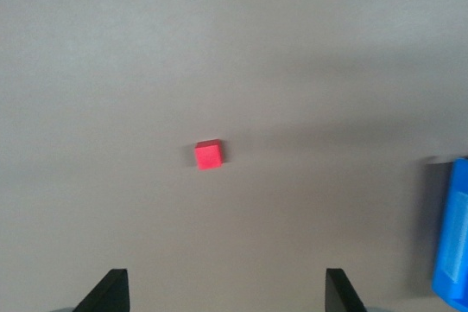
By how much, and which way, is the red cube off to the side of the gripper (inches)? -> left: 2.0 inches
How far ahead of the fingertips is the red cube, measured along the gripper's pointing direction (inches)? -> 13.5 inches
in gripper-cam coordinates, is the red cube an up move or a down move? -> up
